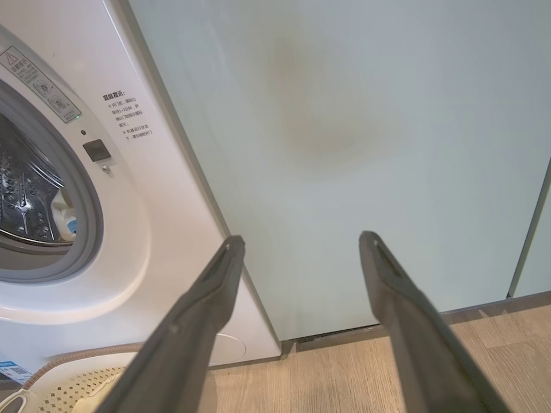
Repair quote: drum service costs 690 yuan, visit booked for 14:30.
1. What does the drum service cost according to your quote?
The drum service costs 690 yuan.
2. Has the spot at (367, 144) got more than 16 centimetres of space between it and the camera?
Yes
3. Need to know if the spot at (496, 144) is further from the camera than the spot at (371, 249).
Yes
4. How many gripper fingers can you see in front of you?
Two gripper fingers
5. Depth-wise, which is further back, the spot at (15, 81) or the spot at (19, 339)?
The more distant is the spot at (19, 339).
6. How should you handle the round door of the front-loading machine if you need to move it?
Swing it gently on its hinge without forcing it, and keep fingers clear of the latch and rim.
7. In this picture, how far from the camera is the spot at (519, 109)?
Close to 27.3 centimetres.
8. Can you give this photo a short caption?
Washing machine beside pale, glossy panels
